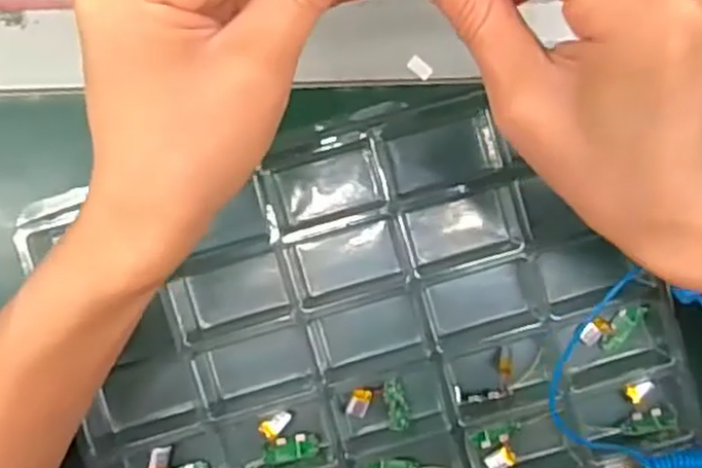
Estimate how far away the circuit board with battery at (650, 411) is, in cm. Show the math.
Edge pixels: (648, 378), (648, 435)
Physical span ≈ 2.9 cm
Apparent span = 435 − 378 = 57 px
Focal length ≈ 750 px
Depth = focal length × physical span ÷ apparent span = 750 × 2.9 ÷ 57 = 38.2 cm
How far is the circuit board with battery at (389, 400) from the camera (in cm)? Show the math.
Edge pixels: (344, 408), (411, 409)
Physical span ≈ 3.3 cm
Apparent span = √((411 − 344)² + (409 − 408)²) = 67 px
Depth = focal length × physical span ÷ apparent span = 750 × 3.3 ÷ 67 = 36.9 cm
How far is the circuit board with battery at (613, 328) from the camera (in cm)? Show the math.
Edge pixels: (580, 341), (645, 317)
Physical span ≈ 3.6 cm
Apparent span = √((645 − 580)² + (341 − 317)²) = 69 px
Depth = focal length × physical span ÷ apparent span = 750 × 3.6 ÷ 69 = 39.1 cm
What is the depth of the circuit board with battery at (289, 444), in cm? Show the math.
Edge pixels: (263, 437), (320, 437)
Physical span ≈ 2.9 cm
Apparent span = 320 − 263 = 57 px
Depth = focal length × physical span ÷ apparent span = 750 × 2.9 ÷ 57 = 38.2 cm
